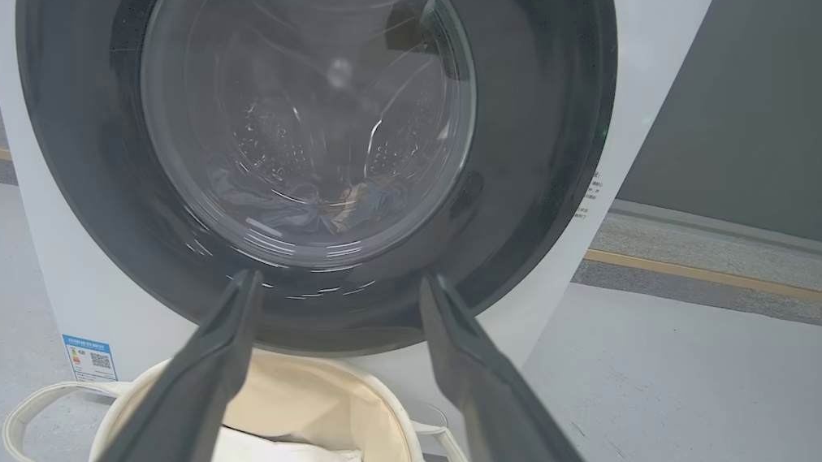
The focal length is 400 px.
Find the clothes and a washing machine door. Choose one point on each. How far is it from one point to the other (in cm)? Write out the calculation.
Clothes: at (342, 205), depth ≈ 45.9 cm
Washing machine door: at (80, 160), depth ≈ 36.0 cm
Offset in the image plane ≈ 24.3 cm
Depth offset = 45.9 - 36.0 = 9.9 cm
Straight-line distance = sqrt(offset in the image plane^2 + depth offset^2) = sqrt(24.3^2 + 9.9^2) = 26.2 cm
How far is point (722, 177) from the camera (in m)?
1.290
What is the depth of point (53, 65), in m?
0.321
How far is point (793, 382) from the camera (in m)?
0.925
